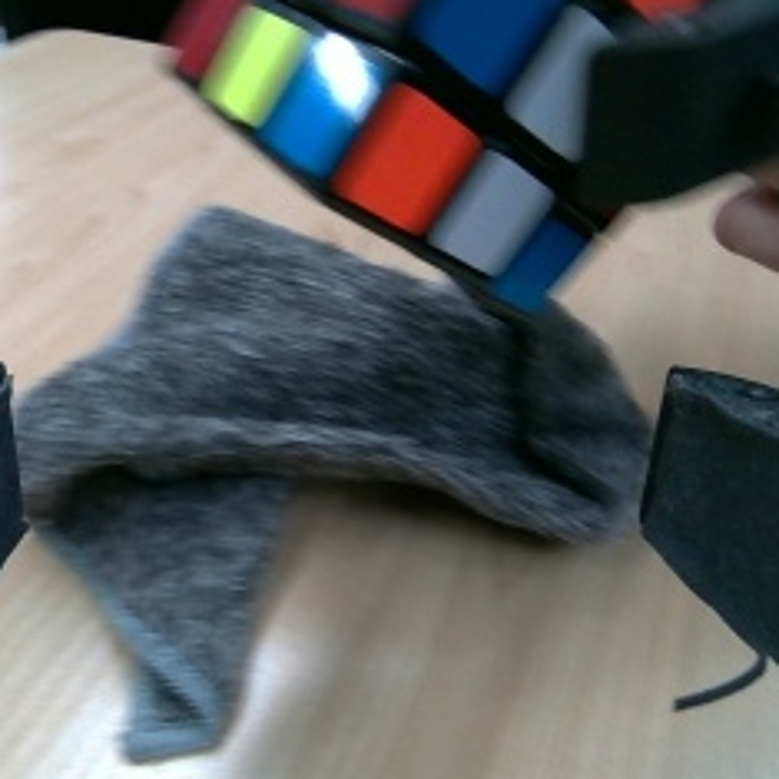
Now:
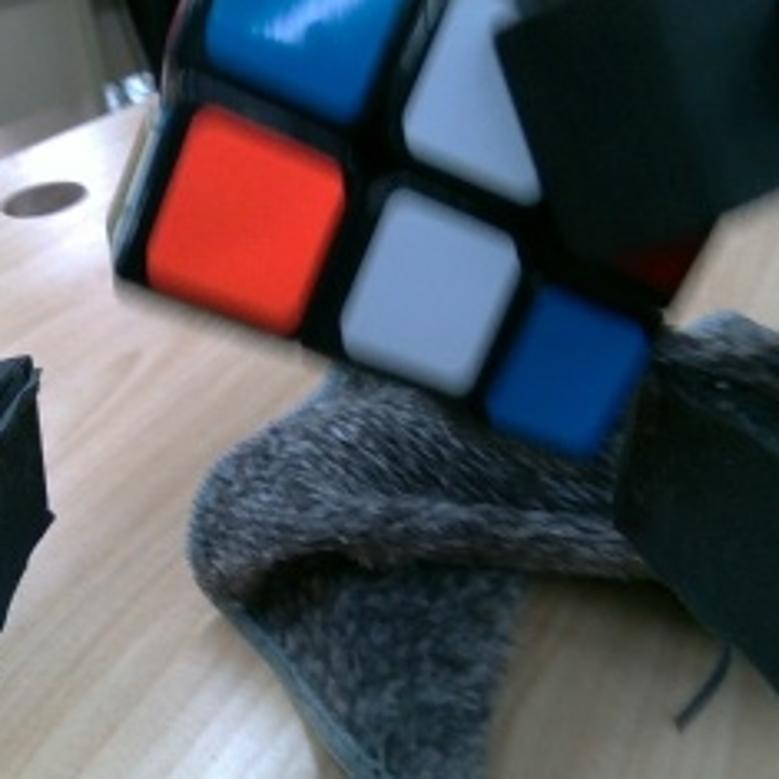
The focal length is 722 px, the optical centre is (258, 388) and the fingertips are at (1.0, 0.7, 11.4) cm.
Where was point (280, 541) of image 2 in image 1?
[75, 458]
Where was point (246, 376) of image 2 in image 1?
[68, 326]
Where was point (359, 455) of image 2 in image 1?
[149, 383]
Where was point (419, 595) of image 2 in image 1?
[195, 500]
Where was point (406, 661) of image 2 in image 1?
[183, 554]
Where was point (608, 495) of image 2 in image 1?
[355, 412]
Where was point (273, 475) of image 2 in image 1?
[71, 402]
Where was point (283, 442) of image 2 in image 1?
[83, 374]
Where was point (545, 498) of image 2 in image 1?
[300, 414]
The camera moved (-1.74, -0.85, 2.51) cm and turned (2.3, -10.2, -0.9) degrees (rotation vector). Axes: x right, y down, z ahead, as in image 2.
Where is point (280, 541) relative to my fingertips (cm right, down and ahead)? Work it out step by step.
In image 1: (75, 458)
Lens distortion: small
Corrected for the turn = (75, 458) rotated by (-2.3, 10.2, 0.9) degrees = (205, 483)
Disparity in x = 205 - 280 = -75 px
Pixels from centre = 205 - 258 = -53 px
Depth = (focal length × move right - pixels from centre × move ahead) / disparity = (722 × (-1.74) - (-53) × 2.51) / (-75) = (-1256.28 - (-133.03)) / (-75) = -1123.25 / (-75) = 15.0 cm
Right of the camera = (x - centre x) × depth / focal length = (280 - 258) × 15.0 / 722 = 0.5 cm
Down from the camera = (y - centre y) × depth / focal length = (541 - 388) × 15.0 / 722 = 3.2 cm
From the fingertips = (right, down, depth) - fingertips = (0.5, 3.2, 15.0) - (1.0, 0.7, 11.4) = (-0.5, 2.5, 3.6) cm
If I closed now, would that point be between the fingertips? no
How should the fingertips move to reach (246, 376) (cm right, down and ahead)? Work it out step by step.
In image 1: (68, 326)
Lens distortion: small
Corrected for the turn = (68, 326) rotated by (-2.3, 10.2, 0.9) degrees = (202, 355)
Disparity in x = 202 - 246 = -44 px
Pixels from centre = 202 - 258 = -56 px
Depth = (focal length × move right - pixels from centre × move ahead) / disparity = (722 × (-1.74) - (-56) × 2.51) / (-44) = (-1256.28 - (-140.56)) / (-44) = -1115.72 / (-44) = 25.4 cm
Right of the camera = (x - centre x) × depth / focal length = (246 - 258) × 25.4 / 722 = -0.4 cm
Down from the camera = (y - centre y) × depth / focal length = (376 - 388) × 25.4 / 722 = -0.4 cm
From the fingertips = (right, down, depth) - fingertips = (-0.4, -0.4, 25.4) - (1.0, 0.7, 11.4) = (-1.4, -1.1, 14.0) cm
If I closed now, would that point be between the fingertips? no
